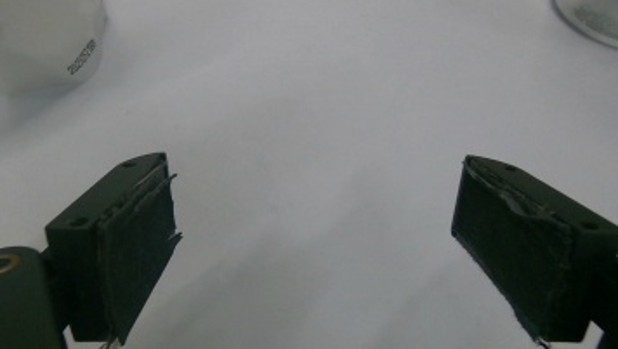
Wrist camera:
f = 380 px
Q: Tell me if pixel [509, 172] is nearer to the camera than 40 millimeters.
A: nope
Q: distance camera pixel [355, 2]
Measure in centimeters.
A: 22.6 centimeters
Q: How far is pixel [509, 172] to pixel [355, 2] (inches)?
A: 6.8 inches
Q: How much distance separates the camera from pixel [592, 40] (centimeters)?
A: 23.0 centimeters
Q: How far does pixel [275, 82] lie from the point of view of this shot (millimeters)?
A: 183 millimeters
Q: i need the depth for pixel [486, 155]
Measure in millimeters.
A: 174 millimeters
